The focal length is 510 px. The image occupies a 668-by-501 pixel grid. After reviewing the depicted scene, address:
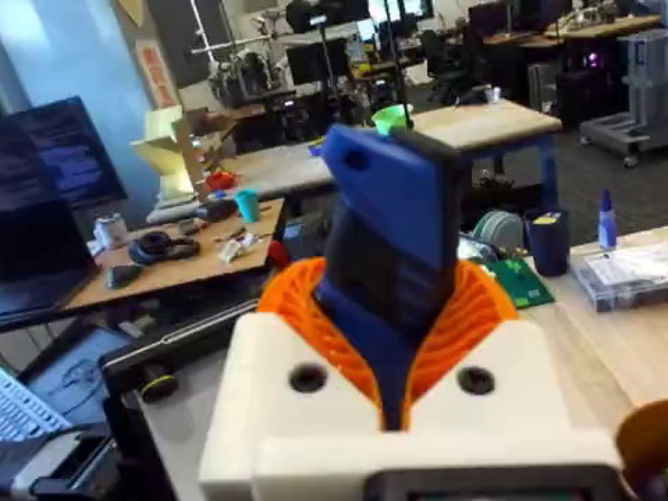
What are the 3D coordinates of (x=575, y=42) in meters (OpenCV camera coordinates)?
(2.216, -1.916, 4.476)

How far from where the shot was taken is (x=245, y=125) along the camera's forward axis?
4.205 meters

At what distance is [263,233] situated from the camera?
5.486 ft

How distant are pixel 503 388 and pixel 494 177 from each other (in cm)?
286.3

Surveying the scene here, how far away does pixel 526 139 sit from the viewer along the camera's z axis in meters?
2.093

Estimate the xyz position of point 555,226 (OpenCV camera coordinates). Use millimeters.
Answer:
(354, -39, 785)

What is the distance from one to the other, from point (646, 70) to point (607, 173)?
86.1cm

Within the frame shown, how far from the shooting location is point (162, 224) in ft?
7.123

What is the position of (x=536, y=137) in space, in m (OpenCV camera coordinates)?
(0.859, -0.482, 2.090)

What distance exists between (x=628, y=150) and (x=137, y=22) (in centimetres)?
322.5

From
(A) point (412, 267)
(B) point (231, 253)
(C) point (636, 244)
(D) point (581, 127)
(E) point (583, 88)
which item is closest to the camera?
(A) point (412, 267)

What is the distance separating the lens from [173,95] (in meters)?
3.383

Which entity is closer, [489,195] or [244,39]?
[489,195]

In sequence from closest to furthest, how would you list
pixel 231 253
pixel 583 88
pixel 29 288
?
pixel 231 253 → pixel 29 288 → pixel 583 88

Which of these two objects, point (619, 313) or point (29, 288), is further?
point (29, 288)

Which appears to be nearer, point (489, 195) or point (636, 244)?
point (636, 244)

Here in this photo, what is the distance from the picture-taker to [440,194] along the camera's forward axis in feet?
0.438

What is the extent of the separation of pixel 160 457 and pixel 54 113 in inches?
67.94

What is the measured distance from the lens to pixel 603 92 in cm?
438.0

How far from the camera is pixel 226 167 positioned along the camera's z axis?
9.126 ft

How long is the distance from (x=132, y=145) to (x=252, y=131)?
1928 millimetres

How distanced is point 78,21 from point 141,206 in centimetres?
100.2

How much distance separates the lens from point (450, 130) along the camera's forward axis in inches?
93.58
